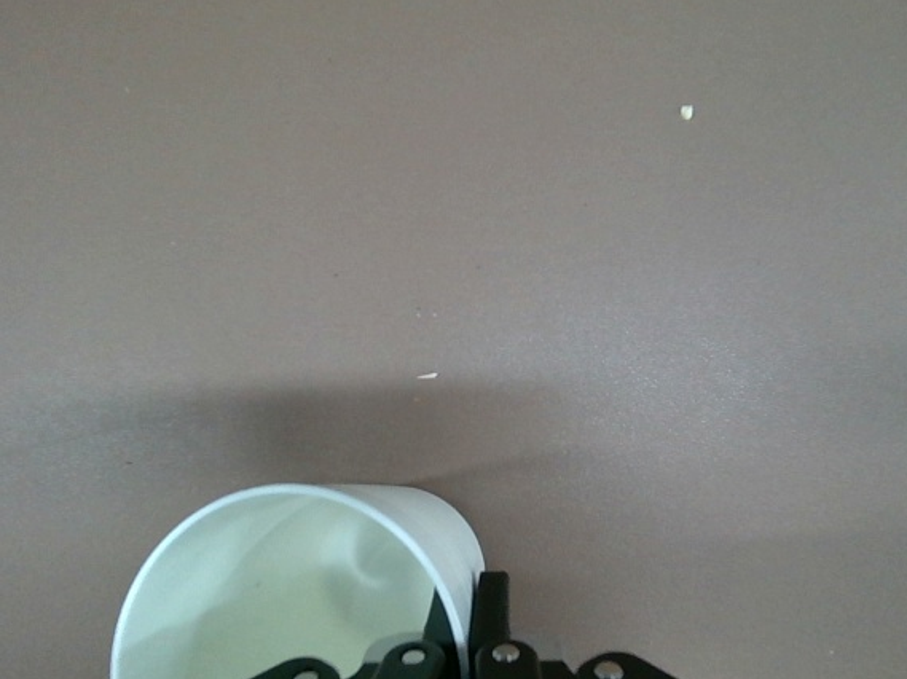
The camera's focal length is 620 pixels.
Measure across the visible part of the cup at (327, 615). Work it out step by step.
Physical span ≈ 7.6 cm
Edges: (121, 610), (469, 620)
Span in the image = √((469 − 121)² + (620 − 610)²) = 348 px
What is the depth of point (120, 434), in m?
0.204
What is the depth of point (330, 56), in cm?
21.0
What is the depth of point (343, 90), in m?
0.209
